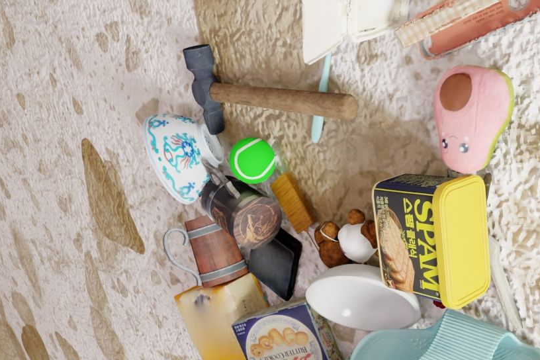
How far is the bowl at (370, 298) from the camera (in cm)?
78.8
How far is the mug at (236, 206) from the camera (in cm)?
89.2
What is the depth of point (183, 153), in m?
0.892
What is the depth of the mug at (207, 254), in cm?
100.1
